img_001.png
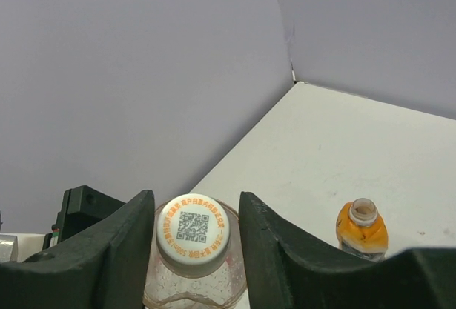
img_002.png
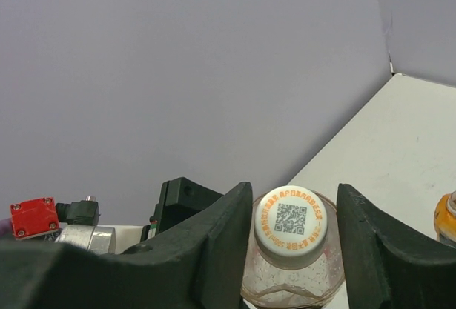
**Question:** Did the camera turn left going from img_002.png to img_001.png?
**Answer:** no

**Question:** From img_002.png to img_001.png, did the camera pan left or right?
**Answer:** right

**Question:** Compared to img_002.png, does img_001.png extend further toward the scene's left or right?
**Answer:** right

